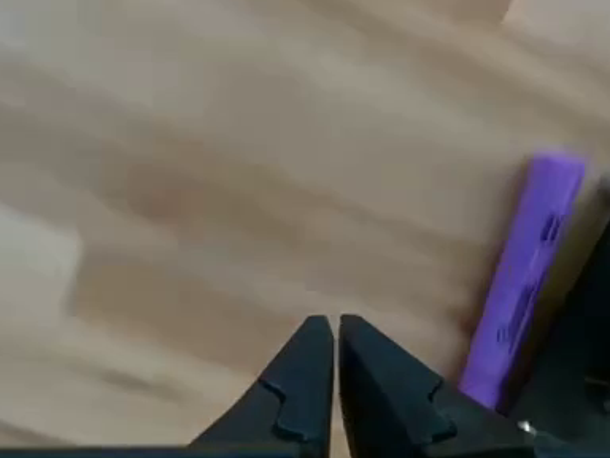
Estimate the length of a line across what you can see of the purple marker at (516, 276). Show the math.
Physical size ~ 1.9 cm
Edges: (495, 269), (542, 285)
Size in pixels = sqrt((542 - 495)**2 + (285 - 269)**2) = 50 px
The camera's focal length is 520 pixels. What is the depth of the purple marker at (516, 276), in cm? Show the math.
Distance = focal length * physical size / size in pixels = 520 * 1.9 / 50 = 19.8 cm
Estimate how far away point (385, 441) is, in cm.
7.0
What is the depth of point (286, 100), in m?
0.191
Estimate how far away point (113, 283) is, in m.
0.202
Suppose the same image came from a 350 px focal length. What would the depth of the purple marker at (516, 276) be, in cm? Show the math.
Distance = focal length * physical size / size in pixels = 350 * 1.9 / 50 = 13.3 cm
